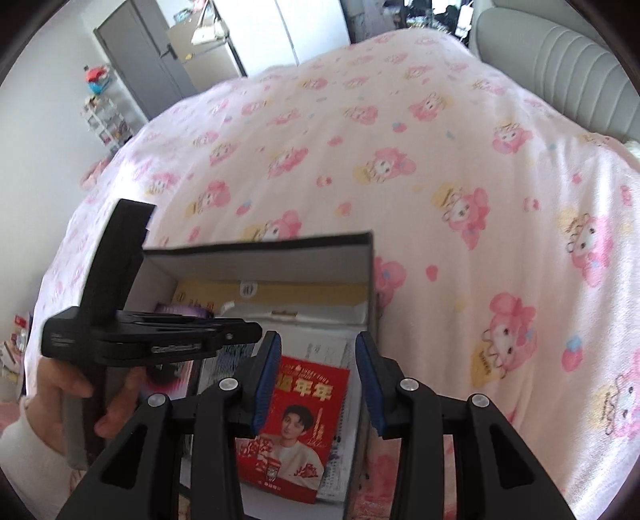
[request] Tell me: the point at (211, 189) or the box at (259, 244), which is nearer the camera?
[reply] The box at (259, 244) is the nearer one.
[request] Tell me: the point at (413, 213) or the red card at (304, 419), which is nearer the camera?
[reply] The red card at (304, 419) is the nearer one.
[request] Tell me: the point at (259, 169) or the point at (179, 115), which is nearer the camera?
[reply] The point at (259, 169) is the nearer one.
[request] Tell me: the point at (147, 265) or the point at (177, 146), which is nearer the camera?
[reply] The point at (147, 265) is the nearer one.
